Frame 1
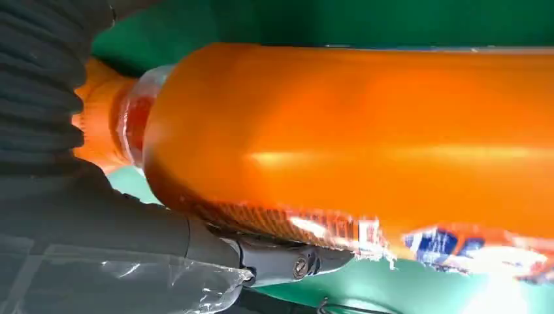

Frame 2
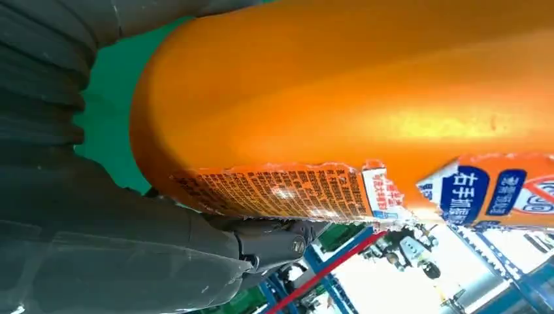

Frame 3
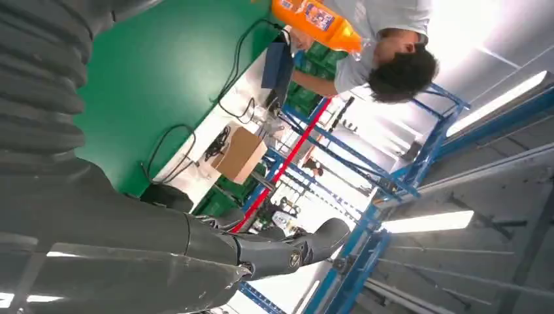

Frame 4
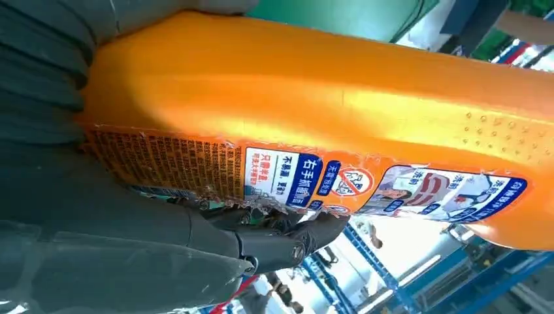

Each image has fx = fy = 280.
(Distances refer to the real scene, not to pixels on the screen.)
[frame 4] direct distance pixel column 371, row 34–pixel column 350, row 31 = 0.091 metres.
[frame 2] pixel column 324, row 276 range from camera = 2.152 metres.
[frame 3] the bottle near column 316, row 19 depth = 0.739 metres.
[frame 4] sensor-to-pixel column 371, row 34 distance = 0.576 metres.
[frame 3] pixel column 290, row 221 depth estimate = 3.830 metres.
